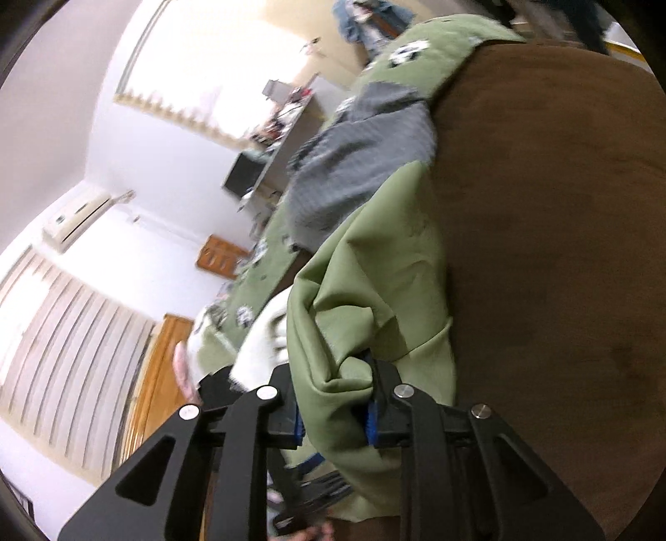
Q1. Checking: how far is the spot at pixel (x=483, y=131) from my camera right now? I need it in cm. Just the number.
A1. 33

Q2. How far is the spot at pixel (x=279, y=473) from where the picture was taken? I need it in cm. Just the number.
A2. 21

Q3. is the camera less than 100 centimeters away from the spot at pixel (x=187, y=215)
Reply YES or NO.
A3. NO.

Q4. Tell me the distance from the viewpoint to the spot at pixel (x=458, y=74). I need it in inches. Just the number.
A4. 16

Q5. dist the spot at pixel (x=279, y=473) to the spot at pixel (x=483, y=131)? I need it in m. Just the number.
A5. 0.57

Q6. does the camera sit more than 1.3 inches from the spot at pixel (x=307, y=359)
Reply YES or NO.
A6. YES.

